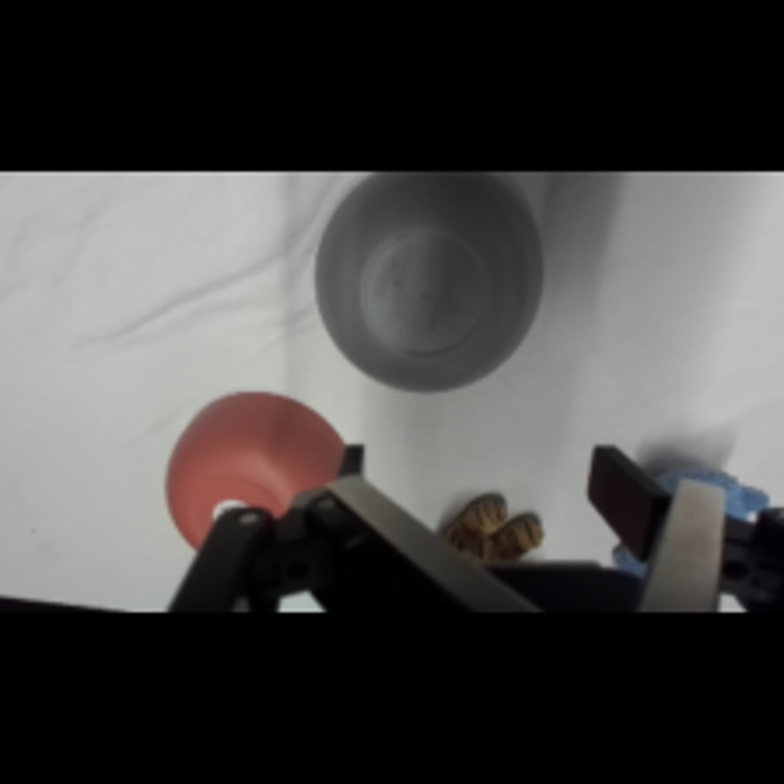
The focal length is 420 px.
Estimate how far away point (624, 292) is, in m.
0.327
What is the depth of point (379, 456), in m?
0.396
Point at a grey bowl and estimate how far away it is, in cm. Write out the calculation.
Pixel: (425, 281)
Edges: (316, 281), (540, 281)
Apparent span = 540 - 316 = 224 px
Actual span: about 15.8 cm
Distance from the camera = focal length * actual span / apparent span = 420 * 15.8 / 224 = 29.6 cm
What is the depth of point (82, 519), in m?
0.454
